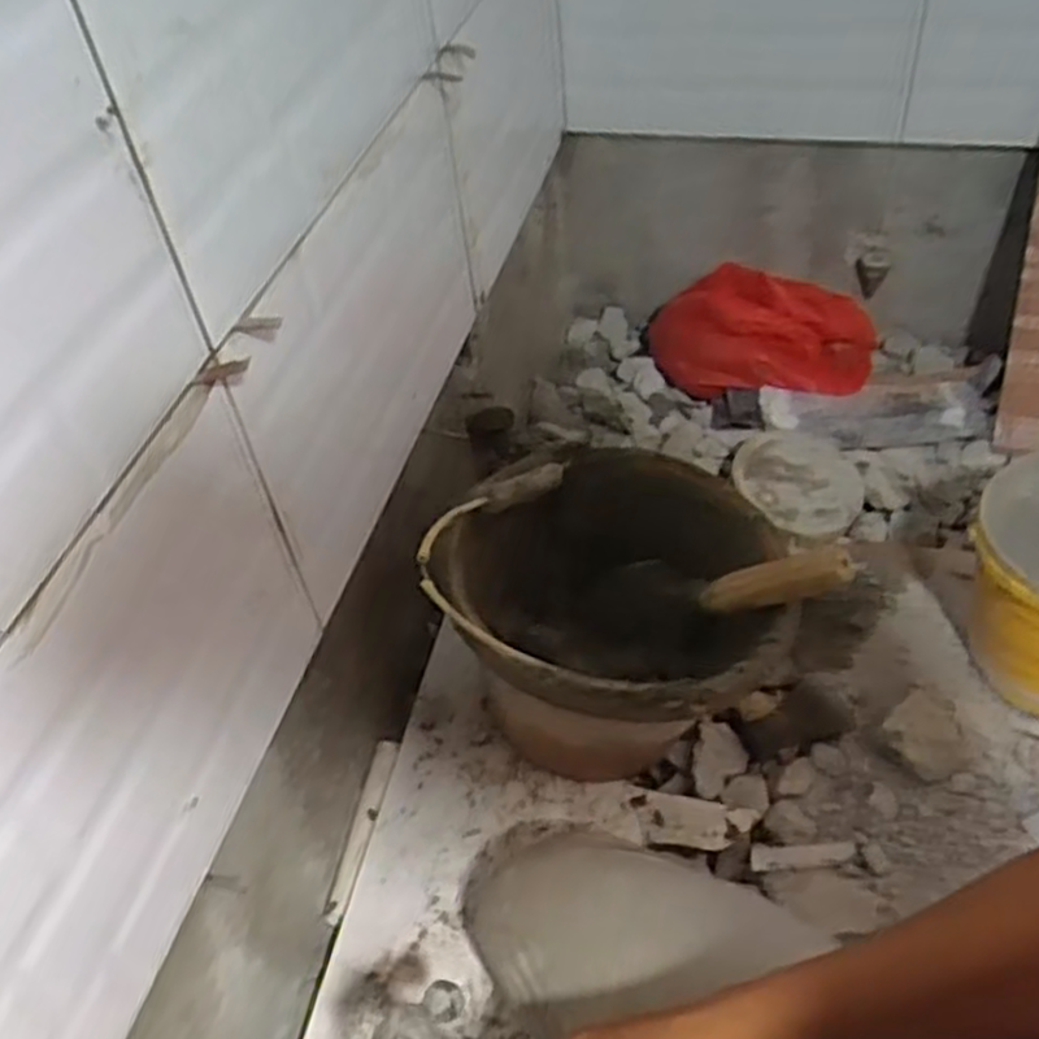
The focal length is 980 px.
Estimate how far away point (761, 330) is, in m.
1.202
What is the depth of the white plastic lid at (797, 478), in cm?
115.1
